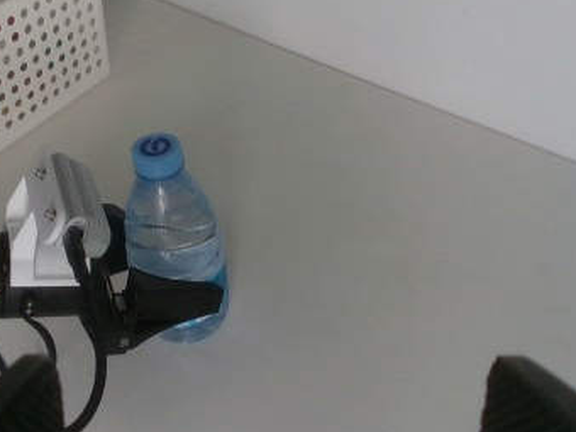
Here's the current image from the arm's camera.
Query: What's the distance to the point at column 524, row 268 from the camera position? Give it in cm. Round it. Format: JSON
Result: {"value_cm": 63}
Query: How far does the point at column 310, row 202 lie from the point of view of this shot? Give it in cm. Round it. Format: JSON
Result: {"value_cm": 68}
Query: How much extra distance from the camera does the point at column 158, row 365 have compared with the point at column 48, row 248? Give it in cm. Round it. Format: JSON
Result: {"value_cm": 12}
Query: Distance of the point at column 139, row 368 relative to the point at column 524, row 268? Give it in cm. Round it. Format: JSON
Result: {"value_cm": 31}
